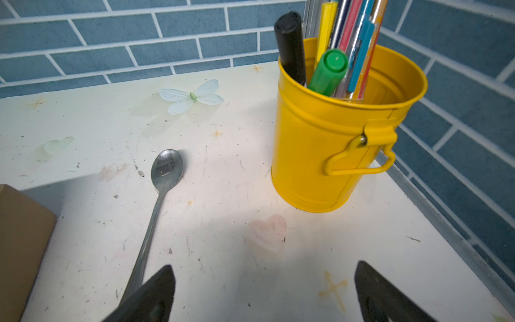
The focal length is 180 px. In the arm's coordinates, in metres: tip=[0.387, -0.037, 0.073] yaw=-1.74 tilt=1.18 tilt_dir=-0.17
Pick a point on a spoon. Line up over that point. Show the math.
Spoon: pixel (167, 167)
Spot straight below the gripper: (261, 294)
Error right in the image ≈ -0.103 m
Error up in the image ≈ 0.112 m
Image right, in the arm's axes = (cos(yaw), sin(yaw)) = (cos(-1.74), sin(-1.74)) = (-0.168, -0.986)
Image up, in the arm's axes = (-sin(yaw), cos(yaw)) = (0.986, -0.168)
Move = error right × image right + error up × image up = -0.103 × (-0.168, -0.986) + 0.112 × (0.986, -0.168) = (0.128, 0.083) m
Goal = tip + move = (0.387, -0.037) + (0.128, 0.083) = (0.515, 0.046) m
Distance to move = √(0.128² + 0.083²) = 0.153 m
Already lined up (within 0.02 m)? 0.153 ≥ 0.02, so no
